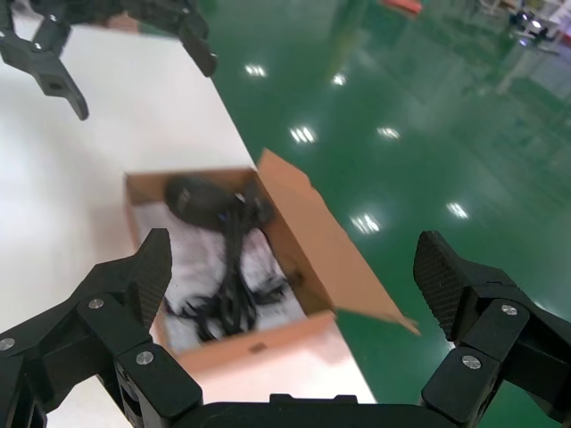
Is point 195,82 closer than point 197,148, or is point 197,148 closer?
point 197,148

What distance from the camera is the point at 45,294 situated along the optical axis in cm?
38.7

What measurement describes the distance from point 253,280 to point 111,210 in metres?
0.200

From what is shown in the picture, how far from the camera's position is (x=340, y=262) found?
491 millimetres

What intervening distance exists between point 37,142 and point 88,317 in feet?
1.764

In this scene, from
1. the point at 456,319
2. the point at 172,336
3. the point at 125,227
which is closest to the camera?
the point at 456,319

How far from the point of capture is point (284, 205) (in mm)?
512

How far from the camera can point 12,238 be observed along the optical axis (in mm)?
419

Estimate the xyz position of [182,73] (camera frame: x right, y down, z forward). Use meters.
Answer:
(-0.197, -0.268, 0.736)

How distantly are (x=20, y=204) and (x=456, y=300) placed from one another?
496 millimetres

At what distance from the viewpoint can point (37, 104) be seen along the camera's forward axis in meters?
0.572

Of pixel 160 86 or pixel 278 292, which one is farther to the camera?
pixel 160 86

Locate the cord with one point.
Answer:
(234, 267)

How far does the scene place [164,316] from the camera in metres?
0.397

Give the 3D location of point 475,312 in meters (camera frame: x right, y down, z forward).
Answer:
(0.054, 0.028, 0.113)

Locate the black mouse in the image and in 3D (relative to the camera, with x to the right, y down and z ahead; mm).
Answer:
(192,196), at (-113, -21, 465)

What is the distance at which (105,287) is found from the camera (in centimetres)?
10.6

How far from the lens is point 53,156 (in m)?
0.513

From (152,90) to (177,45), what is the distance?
192 millimetres
